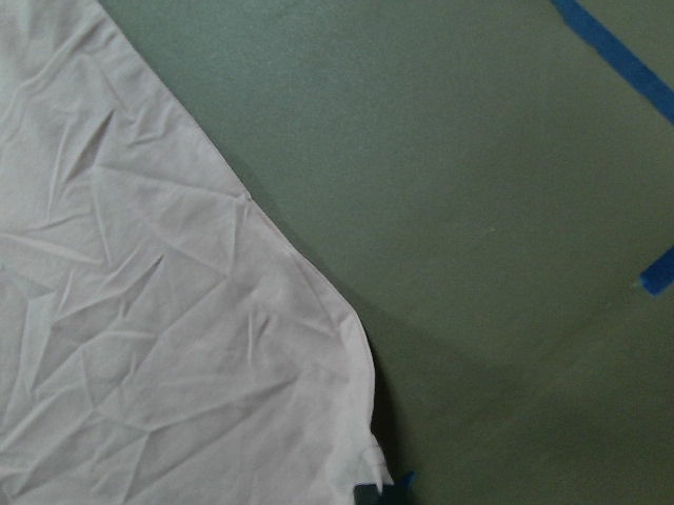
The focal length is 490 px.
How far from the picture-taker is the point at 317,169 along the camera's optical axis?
21.6cm

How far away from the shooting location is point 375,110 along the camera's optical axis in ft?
0.71

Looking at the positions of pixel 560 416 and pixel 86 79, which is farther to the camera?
pixel 86 79

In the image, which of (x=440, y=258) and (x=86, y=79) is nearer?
(x=440, y=258)

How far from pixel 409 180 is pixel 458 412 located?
0.10 meters

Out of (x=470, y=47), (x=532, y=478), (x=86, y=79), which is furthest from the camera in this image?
(x=86, y=79)

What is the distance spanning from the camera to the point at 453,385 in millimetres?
198

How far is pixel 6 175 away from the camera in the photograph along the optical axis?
23.7cm

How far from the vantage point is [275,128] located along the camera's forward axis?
0.22 metres

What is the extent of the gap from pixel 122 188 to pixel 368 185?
0.377 feet

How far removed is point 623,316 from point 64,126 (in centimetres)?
26.3

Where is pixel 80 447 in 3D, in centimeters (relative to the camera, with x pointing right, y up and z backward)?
(-11.5, -8.8, -21.7)

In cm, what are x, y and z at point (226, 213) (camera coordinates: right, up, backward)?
(-5.0, 1.7, -21.9)

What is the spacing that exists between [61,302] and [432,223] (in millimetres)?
173

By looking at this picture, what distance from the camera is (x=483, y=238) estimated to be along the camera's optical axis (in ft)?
0.66

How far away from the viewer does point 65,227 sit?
0.754 feet

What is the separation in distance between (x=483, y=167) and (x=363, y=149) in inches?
2.04

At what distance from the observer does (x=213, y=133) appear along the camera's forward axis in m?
0.23

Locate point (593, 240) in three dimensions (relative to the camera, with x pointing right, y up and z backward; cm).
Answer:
(10.3, 0.4, -19.6)

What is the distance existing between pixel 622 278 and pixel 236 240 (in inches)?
6.34

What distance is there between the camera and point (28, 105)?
239mm

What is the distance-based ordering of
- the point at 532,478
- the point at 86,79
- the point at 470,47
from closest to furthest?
the point at 532,478
the point at 470,47
the point at 86,79
